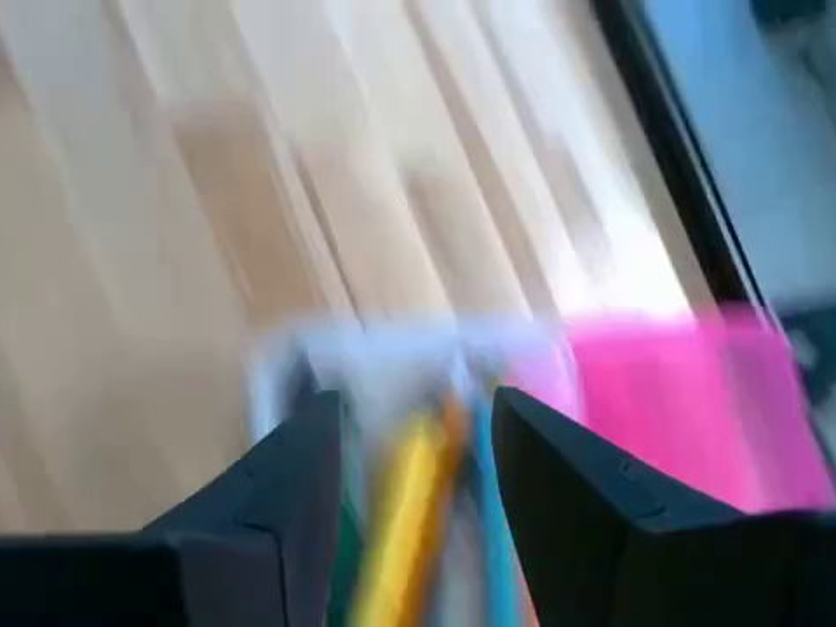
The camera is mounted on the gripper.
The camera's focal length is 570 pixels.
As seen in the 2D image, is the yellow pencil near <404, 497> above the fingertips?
No.
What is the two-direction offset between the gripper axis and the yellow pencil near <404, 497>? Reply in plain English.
Shift 0.5 centimetres to the right and 7.9 centimetres down.
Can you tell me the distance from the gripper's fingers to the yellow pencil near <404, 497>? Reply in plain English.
11.0 centimetres away.
